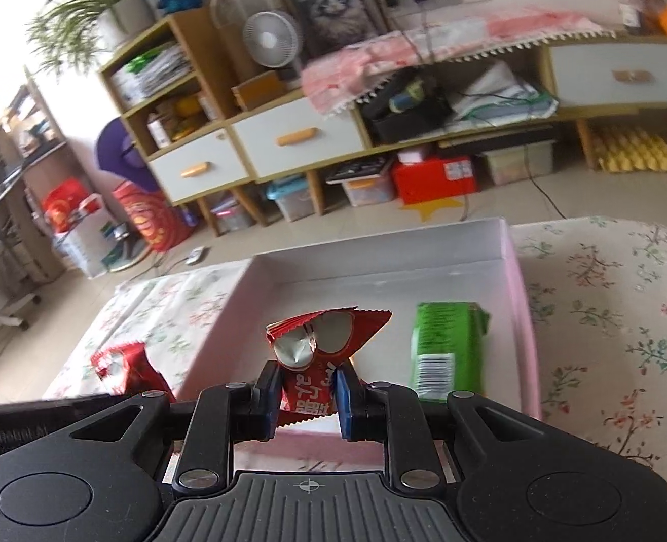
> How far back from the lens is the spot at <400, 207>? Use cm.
about 109.4 centimetres
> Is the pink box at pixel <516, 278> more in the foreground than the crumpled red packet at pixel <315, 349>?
no
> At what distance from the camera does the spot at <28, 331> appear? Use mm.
about 1556 millimetres
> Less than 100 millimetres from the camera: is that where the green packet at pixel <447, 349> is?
no
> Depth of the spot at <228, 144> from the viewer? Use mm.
about 1097 millimetres
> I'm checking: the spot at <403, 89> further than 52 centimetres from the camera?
yes
